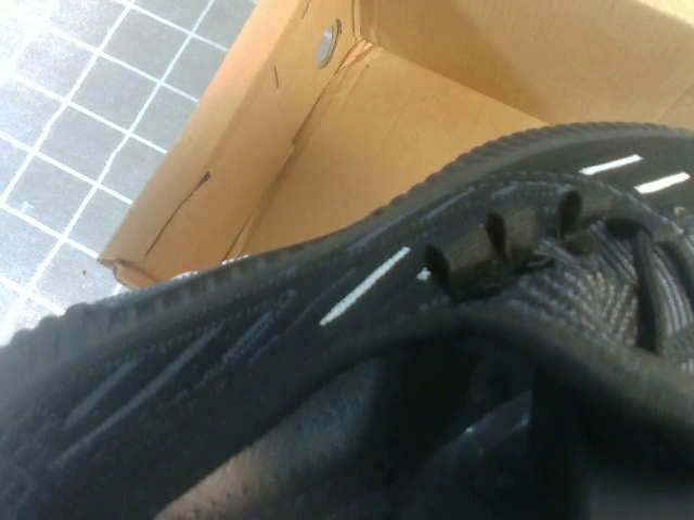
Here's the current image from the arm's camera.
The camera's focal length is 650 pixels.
**Question:** Between the spot at (229, 63) and the spot at (63, 38), which is further from where the shot was taken?
**Answer:** spot at (63, 38)

**Question:** Please tell me whether the box floor at (358, 140) or the spot at (451, 20) is farther from the camera.
**Answer:** box floor at (358, 140)

**Question:** How much distance separates the camera from the spot at (414, 50)? (Unit: centimeters)
**Answer:** 40.3

**Question:** What is the Euclidean distance between the box floor at (358, 140) and the spot at (63, 38)? (Unit: centimeters)
**Answer:** 21.3

**Question:** depth from camera for the spot at (485, 53)
(Unit: centimeters)
**Answer:** 36.8

